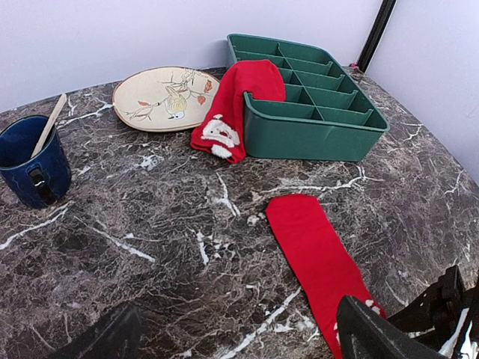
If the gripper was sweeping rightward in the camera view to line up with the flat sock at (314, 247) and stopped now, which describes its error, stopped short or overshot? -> Stopped short
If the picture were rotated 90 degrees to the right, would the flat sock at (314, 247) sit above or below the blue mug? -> Below
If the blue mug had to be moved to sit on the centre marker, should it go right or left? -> Right
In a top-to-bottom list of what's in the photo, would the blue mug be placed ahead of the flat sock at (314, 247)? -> Yes
